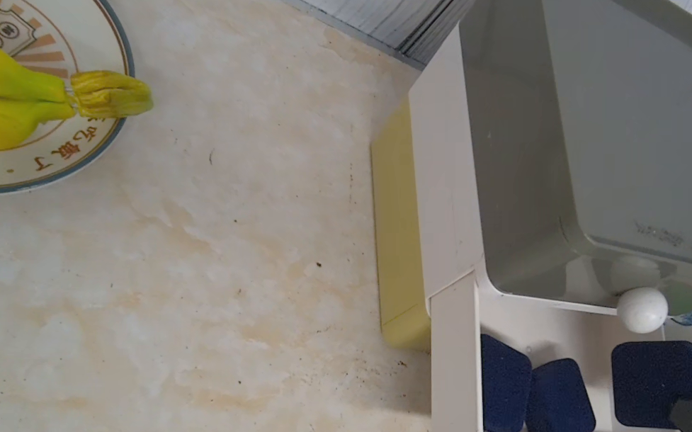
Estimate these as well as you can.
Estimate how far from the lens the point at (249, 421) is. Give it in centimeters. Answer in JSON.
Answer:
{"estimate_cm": 33.2}
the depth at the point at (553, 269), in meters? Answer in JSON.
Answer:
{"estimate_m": 0.260}
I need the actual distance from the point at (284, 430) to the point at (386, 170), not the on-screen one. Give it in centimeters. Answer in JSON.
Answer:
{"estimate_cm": 22.9}
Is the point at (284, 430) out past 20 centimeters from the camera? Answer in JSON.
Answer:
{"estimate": true}
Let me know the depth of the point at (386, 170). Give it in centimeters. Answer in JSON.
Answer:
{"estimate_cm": 44.2}
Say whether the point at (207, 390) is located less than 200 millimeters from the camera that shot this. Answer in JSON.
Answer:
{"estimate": false}
